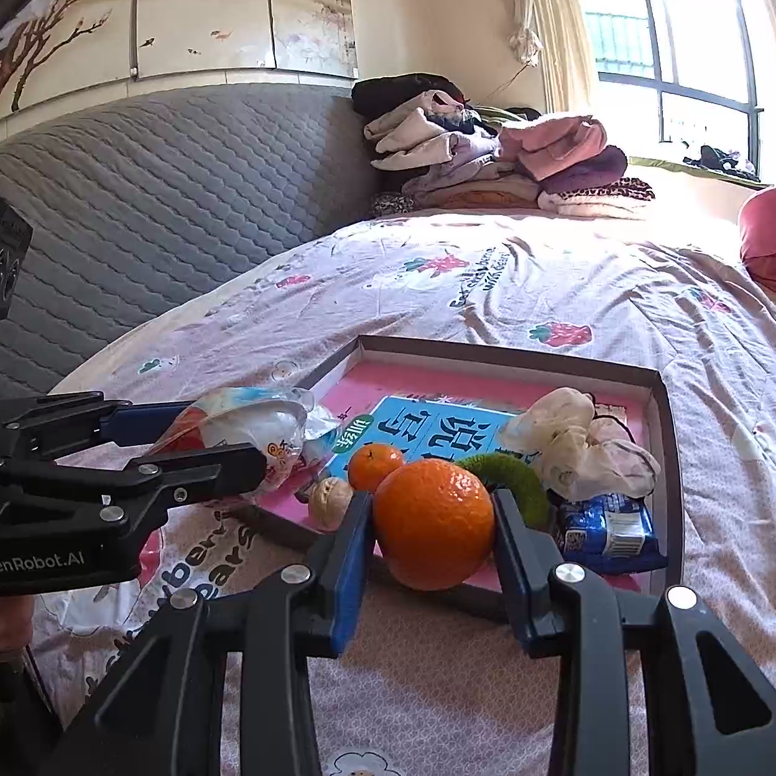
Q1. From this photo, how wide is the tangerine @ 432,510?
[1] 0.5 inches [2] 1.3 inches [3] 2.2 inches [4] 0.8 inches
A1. [2] 1.3 inches

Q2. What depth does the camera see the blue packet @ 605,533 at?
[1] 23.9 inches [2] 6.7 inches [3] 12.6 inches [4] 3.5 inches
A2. [2] 6.7 inches

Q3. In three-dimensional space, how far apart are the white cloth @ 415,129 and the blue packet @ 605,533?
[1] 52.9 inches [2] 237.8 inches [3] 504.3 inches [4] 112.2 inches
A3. [1] 52.9 inches

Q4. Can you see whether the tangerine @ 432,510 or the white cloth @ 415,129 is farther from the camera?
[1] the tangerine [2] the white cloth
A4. [2] the white cloth

